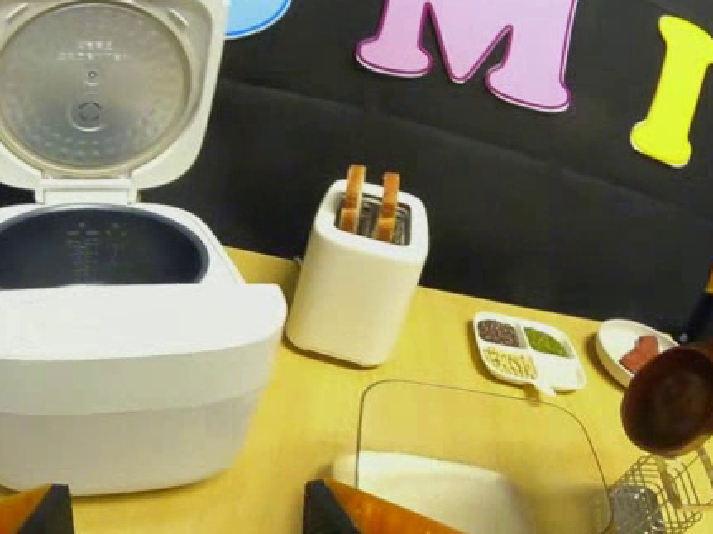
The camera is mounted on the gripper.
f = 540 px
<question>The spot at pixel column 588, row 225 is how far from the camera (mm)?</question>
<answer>~859 mm.</answer>
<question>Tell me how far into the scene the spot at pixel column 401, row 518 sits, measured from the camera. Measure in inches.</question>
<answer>~4.9 in.</answer>
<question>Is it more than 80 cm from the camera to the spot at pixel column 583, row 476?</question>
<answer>No.</answer>
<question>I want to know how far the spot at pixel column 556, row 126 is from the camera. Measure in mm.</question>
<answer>~787 mm.</answer>
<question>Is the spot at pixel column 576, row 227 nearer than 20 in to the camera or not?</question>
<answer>No.</answer>
